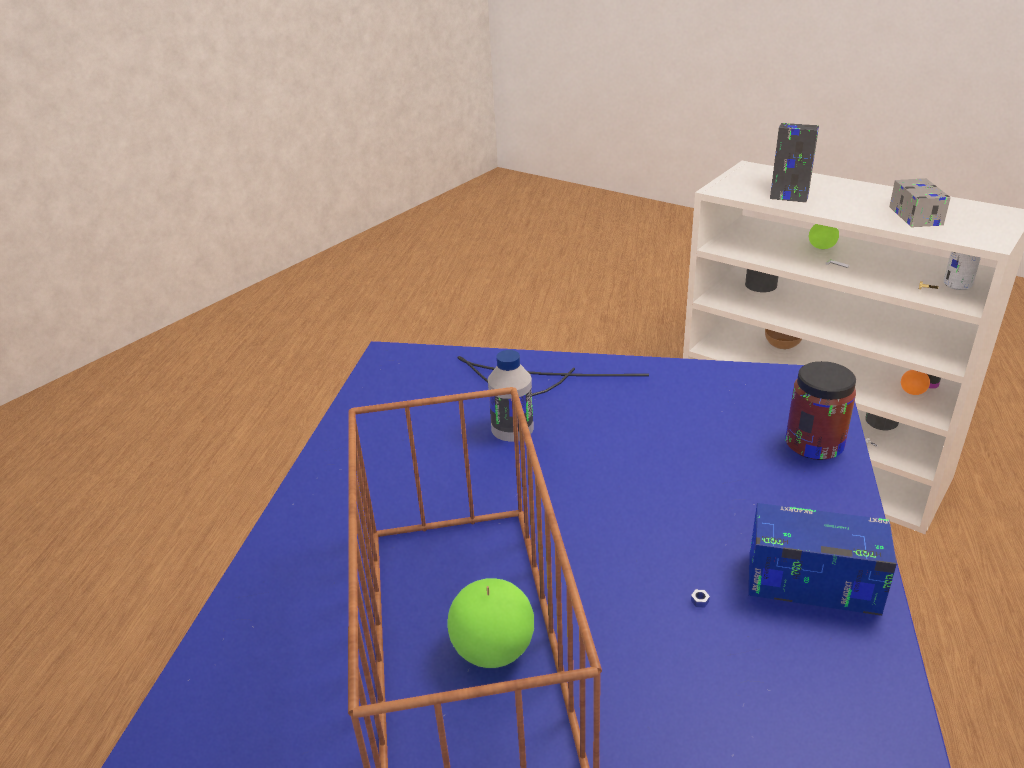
1. Distance from camera: which is greater, the jar near (821, 410) or the box near (821, 558)?
Given the jar near (821, 410) and the box near (821, 558), the farther one from the lens is the jar.
2. Say the depth of the nut near (701, 595). Report lengths in millimeters. A rough figure will do.
The nut near (701, 595) has a depth from the camera of 875 mm.
3. How far into the scene is pixel (801, 439), counting from the camera in millimeters? A rough figure will do.
Pixel (801, 439) is at a depth of 1043 mm.
4. How far back from the lens is pixel (838, 384) in millimeters? A rough figure will do.
From the viewpoint of this photo, pixel (838, 384) is 1001 mm away.
5. Could you check which is nearer to the camera, pixel (834, 74) or pixel (244, 466)?
Measured from the camera, the closer of pixel (834, 74) and pixel (244, 466) is pixel (244, 466).
6. What distance is pixel (567, 760) from the camera at in millimeters? A rough figure will do.
The distance between the camera and pixel (567, 760) comes out to 731 mm.
